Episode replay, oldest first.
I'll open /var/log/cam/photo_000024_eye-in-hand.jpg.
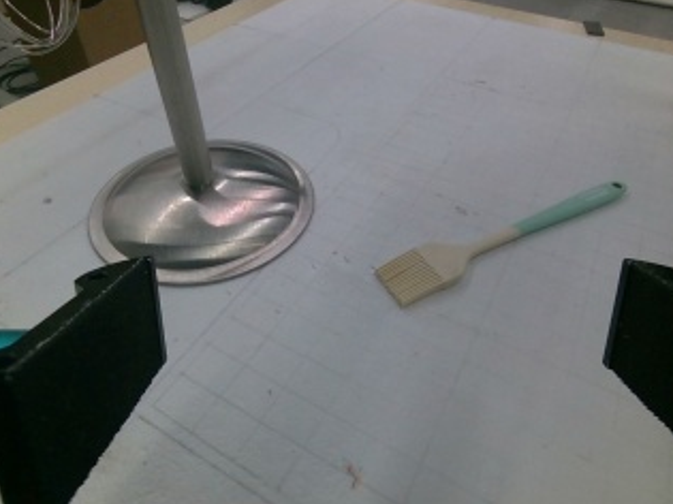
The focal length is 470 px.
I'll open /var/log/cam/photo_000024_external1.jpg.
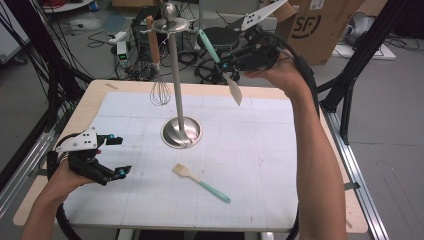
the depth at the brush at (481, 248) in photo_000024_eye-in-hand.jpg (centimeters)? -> 29
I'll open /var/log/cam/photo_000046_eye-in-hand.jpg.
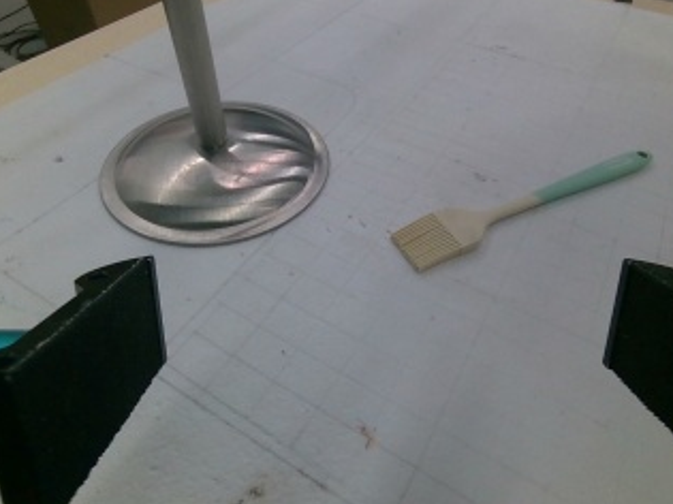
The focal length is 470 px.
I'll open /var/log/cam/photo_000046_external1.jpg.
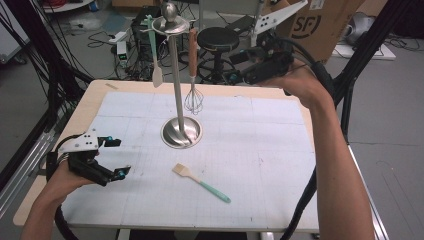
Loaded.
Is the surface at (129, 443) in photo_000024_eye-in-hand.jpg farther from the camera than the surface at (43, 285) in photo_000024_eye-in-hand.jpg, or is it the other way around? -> surface at (43, 285) in photo_000024_eye-in-hand.jpg
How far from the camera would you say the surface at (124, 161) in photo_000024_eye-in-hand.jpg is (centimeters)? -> 35
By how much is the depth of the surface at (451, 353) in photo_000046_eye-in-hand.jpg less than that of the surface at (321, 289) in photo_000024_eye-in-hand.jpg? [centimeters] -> 4
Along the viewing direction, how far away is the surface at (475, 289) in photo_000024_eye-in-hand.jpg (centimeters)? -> 27
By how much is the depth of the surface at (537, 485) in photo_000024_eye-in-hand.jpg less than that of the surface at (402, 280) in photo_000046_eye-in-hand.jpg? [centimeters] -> 5
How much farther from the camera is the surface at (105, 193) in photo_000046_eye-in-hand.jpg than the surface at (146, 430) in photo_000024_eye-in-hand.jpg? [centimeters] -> 8
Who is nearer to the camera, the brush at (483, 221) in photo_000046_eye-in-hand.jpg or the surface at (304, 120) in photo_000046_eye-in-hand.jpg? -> brush at (483, 221) in photo_000046_eye-in-hand.jpg
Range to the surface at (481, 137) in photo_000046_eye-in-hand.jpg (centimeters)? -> 34
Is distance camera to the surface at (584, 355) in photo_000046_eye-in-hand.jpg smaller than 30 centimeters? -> Yes.
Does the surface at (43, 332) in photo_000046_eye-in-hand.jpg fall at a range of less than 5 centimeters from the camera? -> No.
